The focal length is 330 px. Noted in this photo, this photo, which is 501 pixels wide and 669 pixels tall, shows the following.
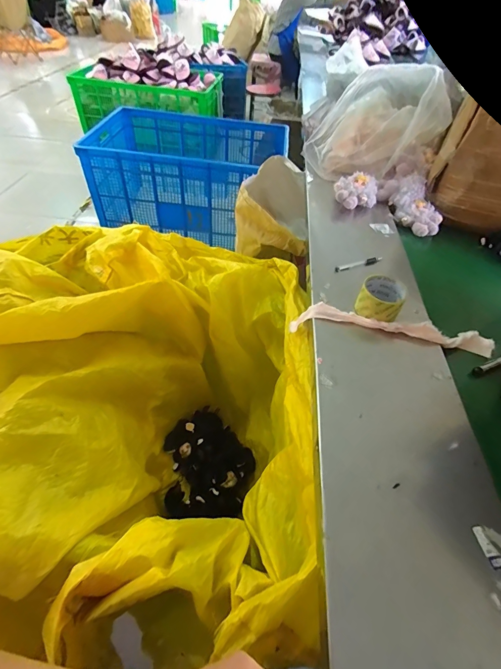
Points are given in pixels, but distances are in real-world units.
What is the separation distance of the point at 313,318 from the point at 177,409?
1.486 ft

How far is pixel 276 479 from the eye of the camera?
59.8cm

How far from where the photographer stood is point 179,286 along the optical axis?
2.736 ft

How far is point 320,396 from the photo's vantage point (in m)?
0.536

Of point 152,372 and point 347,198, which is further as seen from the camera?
point 347,198

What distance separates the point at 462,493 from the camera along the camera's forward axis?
0.446m

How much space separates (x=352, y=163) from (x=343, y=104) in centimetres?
16.2

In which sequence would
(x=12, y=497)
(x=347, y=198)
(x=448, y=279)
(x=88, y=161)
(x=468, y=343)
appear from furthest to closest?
(x=88, y=161) → (x=448, y=279) → (x=347, y=198) → (x=468, y=343) → (x=12, y=497)

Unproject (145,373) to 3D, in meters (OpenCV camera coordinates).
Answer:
(-0.250, 0.092, 0.788)

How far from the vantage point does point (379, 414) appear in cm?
51.9

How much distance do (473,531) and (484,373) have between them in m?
0.313

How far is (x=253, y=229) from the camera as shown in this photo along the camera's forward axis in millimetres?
1088

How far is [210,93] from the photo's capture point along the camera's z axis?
2355mm

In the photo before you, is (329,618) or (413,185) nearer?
(329,618)

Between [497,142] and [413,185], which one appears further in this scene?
[413,185]

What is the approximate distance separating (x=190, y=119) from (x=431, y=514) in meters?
2.367

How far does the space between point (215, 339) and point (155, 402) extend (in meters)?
0.218

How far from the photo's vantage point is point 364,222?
3.051 feet

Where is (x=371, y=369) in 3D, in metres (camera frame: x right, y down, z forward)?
(0.212, 0.061, 0.582)

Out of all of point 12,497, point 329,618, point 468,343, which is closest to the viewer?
point 329,618

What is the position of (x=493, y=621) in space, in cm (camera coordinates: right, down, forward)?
(26.3, 31.0, 35.8)

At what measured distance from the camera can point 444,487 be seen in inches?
17.68

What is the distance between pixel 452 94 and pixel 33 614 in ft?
5.914
